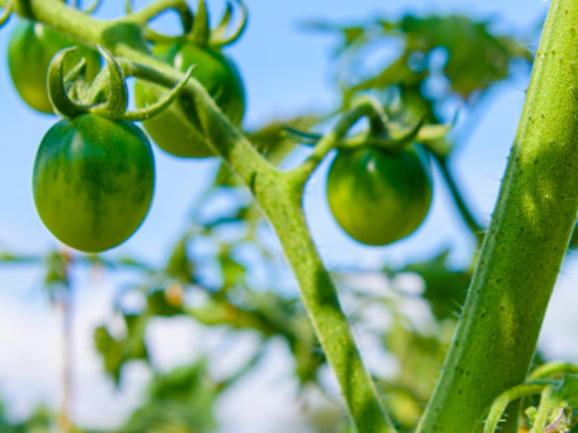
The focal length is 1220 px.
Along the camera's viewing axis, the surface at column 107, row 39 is 23.0cm out.
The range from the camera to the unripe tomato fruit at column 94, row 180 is 20.3cm.
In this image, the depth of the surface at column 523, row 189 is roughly 21.3cm.
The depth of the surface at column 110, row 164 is 20.3cm.
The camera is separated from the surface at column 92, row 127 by 20.4cm.
